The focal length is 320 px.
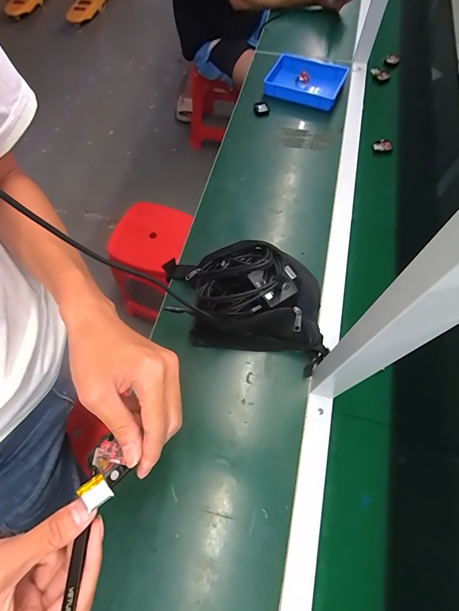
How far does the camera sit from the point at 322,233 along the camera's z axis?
0.690 m

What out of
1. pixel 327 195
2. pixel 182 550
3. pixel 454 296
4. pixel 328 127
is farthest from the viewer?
pixel 328 127

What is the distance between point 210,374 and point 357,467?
0.277m

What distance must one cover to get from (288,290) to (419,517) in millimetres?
702

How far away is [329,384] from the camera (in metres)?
0.512

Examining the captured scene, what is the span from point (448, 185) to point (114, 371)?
4.811 ft

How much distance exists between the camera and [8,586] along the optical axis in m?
0.198

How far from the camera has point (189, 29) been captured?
1.278 m

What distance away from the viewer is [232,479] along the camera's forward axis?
19.32 inches

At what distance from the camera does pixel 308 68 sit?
0.891m

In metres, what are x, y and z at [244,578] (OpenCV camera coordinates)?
(0.020, 0.379, 0.441)

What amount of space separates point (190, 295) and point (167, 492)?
1.137 feet

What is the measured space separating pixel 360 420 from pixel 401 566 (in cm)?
49.7

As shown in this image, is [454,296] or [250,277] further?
[250,277]

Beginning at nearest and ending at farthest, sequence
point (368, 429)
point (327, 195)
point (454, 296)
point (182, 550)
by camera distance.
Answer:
point (454, 296)
point (182, 550)
point (368, 429)
point (327, 195)

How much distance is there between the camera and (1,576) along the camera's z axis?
0.193 metres

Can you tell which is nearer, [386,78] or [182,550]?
[182,550]

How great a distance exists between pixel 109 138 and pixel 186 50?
69.0 cm

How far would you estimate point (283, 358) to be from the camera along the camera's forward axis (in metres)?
0.571

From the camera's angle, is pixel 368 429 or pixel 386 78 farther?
pixel 386 78

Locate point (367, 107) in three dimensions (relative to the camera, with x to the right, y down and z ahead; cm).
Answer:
(38.3, -55.3, 88.7)

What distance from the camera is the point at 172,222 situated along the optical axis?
104.8 cm

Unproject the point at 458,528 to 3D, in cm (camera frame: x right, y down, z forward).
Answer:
(52.1, 50.8, 72.4)
